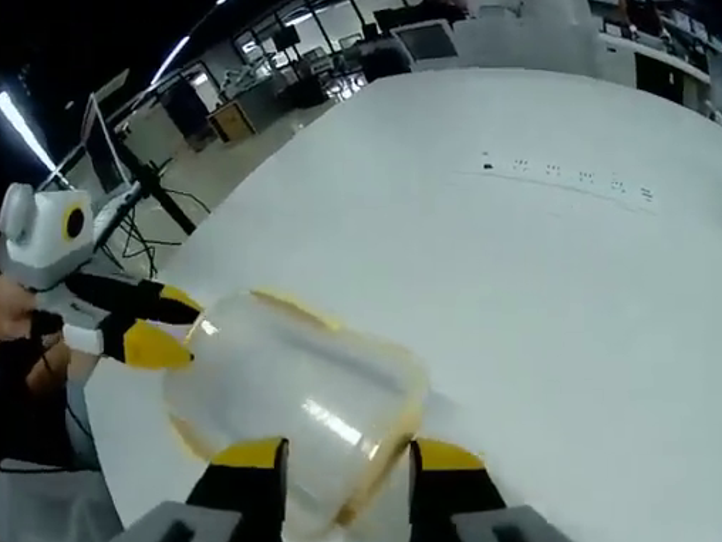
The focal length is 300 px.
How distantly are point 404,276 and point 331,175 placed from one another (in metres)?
0.253

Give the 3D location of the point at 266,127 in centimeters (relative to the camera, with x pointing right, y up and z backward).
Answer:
(-125.8, 199.4, -360.7)

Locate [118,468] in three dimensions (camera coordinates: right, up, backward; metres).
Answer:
(-0.291, -0.233, -0.207)

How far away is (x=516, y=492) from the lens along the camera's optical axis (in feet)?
0.396

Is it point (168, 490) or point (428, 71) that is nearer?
point (168, 490)

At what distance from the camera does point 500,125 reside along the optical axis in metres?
0.391

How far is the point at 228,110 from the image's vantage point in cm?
342.4

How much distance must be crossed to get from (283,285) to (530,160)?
13.21 inches

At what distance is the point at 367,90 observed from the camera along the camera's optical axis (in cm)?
78.6

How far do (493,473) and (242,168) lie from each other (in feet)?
10.268

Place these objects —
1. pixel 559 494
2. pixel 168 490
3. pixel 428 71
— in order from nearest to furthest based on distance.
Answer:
1. pixel 559 494
2. pixel 168 490
3. pixel 428 71

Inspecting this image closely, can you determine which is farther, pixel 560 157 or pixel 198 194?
pixel 198 194

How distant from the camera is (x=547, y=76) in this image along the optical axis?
0.519 meters

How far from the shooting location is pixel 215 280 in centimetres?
37.3

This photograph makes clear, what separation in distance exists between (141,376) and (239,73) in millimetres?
4810

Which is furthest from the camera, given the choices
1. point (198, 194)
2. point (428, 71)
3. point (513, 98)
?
point (198, 194)

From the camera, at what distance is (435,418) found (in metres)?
0.172

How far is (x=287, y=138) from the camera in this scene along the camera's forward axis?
9.440ft

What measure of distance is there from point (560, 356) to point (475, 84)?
0.644 metres

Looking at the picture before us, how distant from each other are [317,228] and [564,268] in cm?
27.5

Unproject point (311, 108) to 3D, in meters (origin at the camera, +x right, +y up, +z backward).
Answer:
(-0.611, 2.149, -3.477)

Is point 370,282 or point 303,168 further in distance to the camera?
point 303,168

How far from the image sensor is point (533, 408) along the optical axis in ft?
0.498
